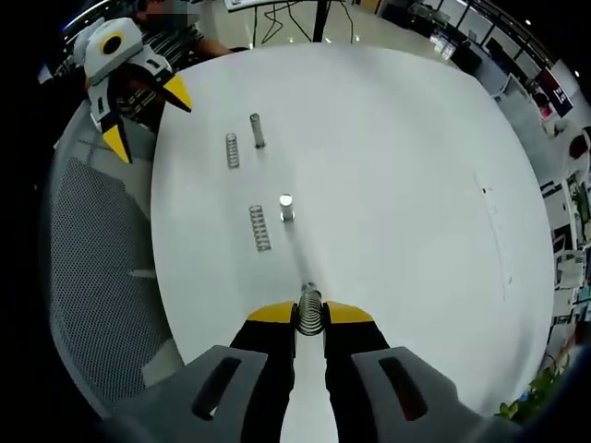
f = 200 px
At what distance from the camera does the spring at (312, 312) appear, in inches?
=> The spring at (312, 312) lies at roughly 4.4 in from the camera.
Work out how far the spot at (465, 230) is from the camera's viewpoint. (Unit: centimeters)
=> The distance from the camera to the spot at (465, 230) is 24.5 cm.
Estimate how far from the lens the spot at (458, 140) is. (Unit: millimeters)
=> The distance between the lens and the spot at (458, 140) is 303 mm.
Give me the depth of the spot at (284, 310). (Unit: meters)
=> The spot at (284, 310) has a depth from the camera of 0.099 m.
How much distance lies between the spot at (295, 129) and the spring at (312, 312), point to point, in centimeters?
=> From the spot at (295, 129) to the spring at (312, 312) it is 24.9 cm.
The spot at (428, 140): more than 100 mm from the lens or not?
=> yes
